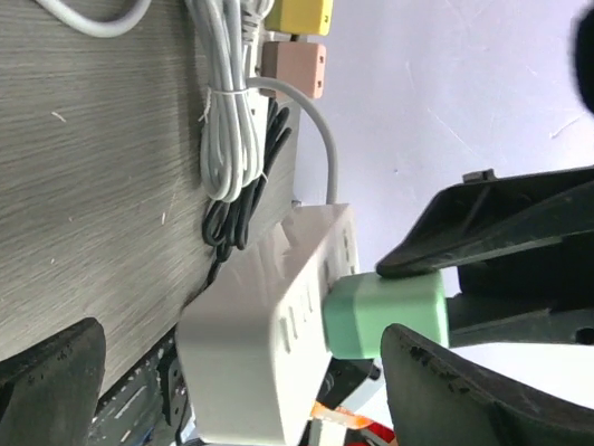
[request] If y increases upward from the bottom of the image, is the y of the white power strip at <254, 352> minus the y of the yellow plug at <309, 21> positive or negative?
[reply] Negative
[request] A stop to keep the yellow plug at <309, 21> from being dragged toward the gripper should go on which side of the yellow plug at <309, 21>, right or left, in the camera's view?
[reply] Left
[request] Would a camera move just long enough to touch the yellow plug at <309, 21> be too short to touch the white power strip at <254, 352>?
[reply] No
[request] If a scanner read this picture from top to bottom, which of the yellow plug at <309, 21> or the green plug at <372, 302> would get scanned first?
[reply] The yellow plug
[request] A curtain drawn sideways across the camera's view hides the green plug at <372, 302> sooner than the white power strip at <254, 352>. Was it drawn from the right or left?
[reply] Right
